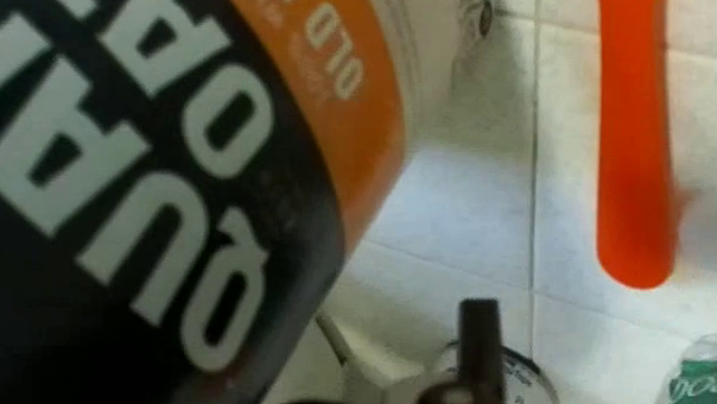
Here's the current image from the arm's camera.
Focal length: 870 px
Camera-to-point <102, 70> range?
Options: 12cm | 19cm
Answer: 12cm
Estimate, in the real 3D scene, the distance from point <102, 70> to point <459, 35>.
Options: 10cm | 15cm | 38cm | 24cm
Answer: 10cm
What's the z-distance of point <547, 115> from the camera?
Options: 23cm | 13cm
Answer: 23cm
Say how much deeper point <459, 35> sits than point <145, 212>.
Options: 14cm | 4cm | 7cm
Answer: 7cm
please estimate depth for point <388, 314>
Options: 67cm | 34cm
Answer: 34cm
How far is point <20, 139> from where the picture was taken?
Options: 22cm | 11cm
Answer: 11cm
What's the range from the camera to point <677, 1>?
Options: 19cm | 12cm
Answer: 19cm
